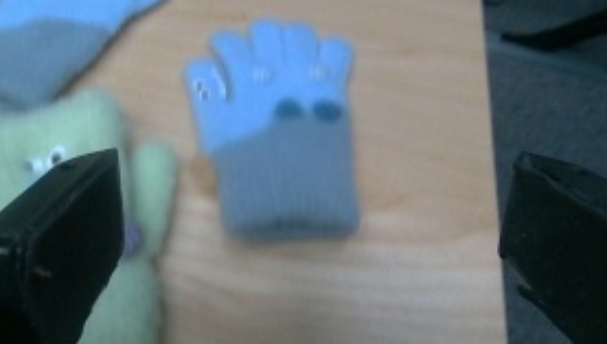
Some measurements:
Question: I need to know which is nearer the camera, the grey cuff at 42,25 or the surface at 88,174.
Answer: The surface at 88,174.

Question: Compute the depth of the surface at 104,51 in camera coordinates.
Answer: 24.1 cm.

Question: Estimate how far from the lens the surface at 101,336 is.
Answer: 14.7 cm.

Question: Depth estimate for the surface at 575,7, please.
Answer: 131.4 cm.

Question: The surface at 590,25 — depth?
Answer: 111.9 cm.

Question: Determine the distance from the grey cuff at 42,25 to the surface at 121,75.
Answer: 4.8 cm.

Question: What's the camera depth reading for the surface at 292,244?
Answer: 19.5 cm.

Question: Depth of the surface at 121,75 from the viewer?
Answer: 23.3 cm.

